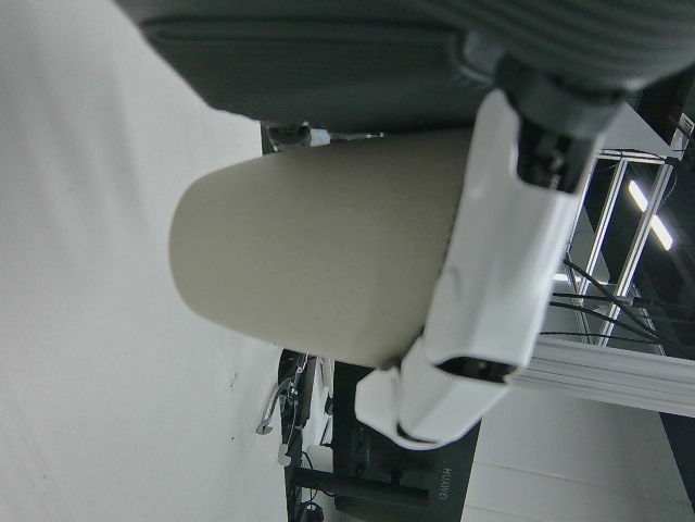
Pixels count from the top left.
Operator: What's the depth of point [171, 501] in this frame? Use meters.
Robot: 0.466 meters
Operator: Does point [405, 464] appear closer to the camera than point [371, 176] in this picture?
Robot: no
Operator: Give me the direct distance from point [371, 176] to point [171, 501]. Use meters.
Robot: 0.462 meters
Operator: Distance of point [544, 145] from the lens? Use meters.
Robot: 0.071 meters
